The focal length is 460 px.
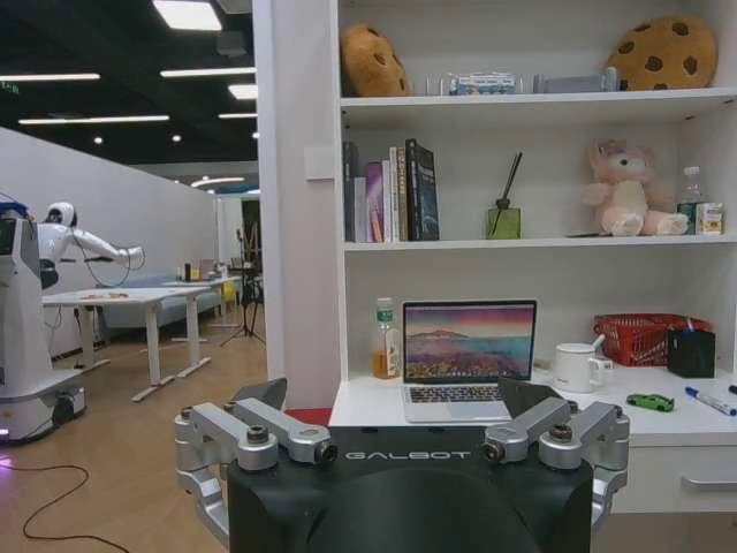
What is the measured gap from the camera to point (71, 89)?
19.474ft

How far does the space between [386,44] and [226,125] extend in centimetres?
636.4

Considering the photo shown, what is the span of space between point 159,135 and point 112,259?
14.580 feet

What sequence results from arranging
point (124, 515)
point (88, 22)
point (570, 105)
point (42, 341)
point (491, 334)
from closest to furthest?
1. point (491, 334)
2. point (570, 105)
3. point (124, 515)
4. point (42, 341)
5. point (88, 22)

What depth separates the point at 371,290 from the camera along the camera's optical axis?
1343 mm

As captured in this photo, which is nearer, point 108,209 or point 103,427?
point 103,427

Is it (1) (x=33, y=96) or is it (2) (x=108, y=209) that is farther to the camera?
(1) (x=33, y=96)

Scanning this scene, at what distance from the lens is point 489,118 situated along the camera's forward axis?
3.873 feet

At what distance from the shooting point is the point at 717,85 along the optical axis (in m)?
1.141

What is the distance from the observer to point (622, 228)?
111.6cm

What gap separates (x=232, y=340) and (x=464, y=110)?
455.3 cm

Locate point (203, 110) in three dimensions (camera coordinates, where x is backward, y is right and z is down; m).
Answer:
(-6.126, -2.255, -2.344)

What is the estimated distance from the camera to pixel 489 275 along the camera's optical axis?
133.5cm

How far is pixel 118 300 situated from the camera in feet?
10.856

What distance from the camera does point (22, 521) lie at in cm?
187.0

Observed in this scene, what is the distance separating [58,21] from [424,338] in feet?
18.541

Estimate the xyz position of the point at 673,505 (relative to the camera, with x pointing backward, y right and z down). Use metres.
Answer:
(-0.791, 0.532, 0.390)

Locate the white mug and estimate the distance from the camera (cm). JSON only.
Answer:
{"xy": [575, 366], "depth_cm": 99.5}
